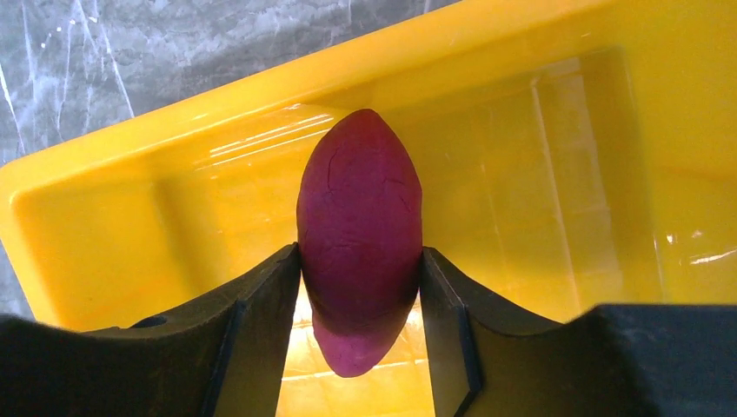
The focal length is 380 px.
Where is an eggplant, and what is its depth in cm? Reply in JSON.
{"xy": [359, 217], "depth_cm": 11.7}
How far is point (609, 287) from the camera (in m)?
0.156
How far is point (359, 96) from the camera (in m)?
0.121
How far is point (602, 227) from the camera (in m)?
0.152
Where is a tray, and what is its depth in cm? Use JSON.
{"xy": [130, 148], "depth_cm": 11.8}
